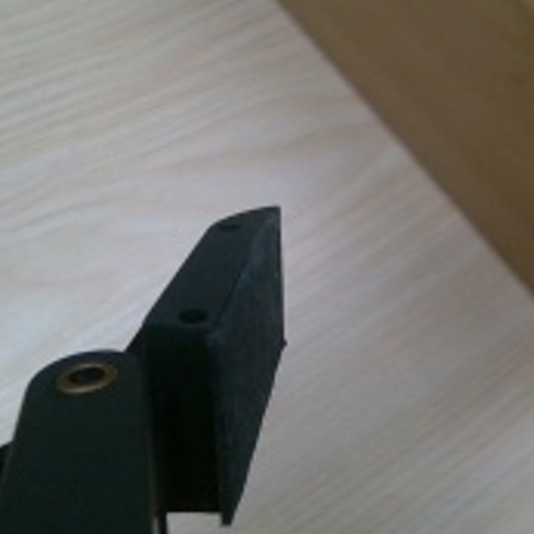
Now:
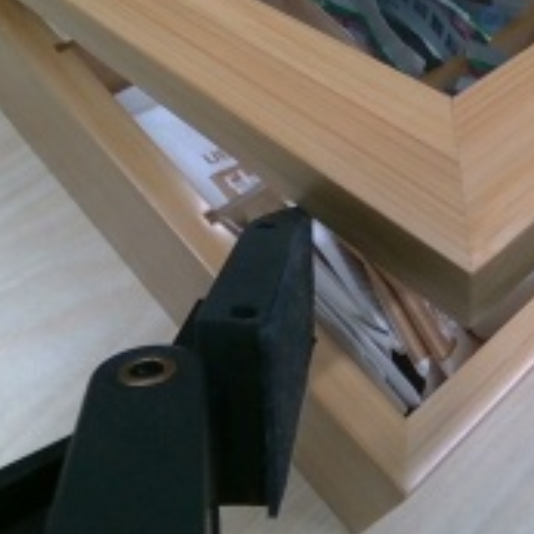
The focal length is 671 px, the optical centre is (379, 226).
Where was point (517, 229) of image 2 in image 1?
moved
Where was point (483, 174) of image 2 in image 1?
moved
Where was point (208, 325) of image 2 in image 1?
on the gripper
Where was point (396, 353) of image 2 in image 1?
out of view
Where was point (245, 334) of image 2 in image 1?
on the gripper
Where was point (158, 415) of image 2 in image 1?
on the gripper
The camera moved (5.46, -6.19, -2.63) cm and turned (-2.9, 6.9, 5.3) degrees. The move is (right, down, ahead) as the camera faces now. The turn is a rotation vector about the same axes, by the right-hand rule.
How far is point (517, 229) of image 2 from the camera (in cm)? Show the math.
In image 1: it moved, so can't triangulate
Depth ≈ 8.3 cm
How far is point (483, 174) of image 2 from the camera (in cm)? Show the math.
In image 1: it moved, so can't triangulate
Depth ≈ 8.8 cm
